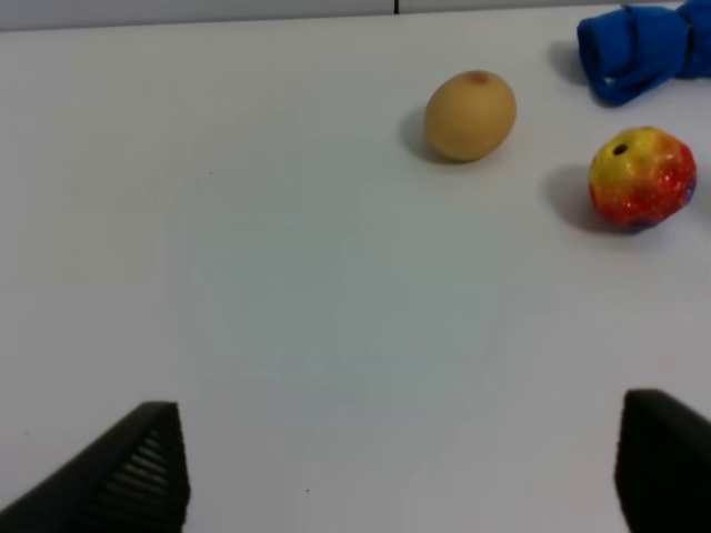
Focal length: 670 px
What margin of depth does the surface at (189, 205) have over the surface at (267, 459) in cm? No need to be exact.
13 cm.
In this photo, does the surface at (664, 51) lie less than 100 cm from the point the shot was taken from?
Yes.
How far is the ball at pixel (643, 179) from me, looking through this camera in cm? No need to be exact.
44 cm.
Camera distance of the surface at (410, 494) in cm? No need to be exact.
37 cm.
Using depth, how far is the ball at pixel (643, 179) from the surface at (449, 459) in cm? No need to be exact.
22 cm.
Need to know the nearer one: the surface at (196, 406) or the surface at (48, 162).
The surface at (196, 406).
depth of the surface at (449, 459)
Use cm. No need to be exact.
38 cm.
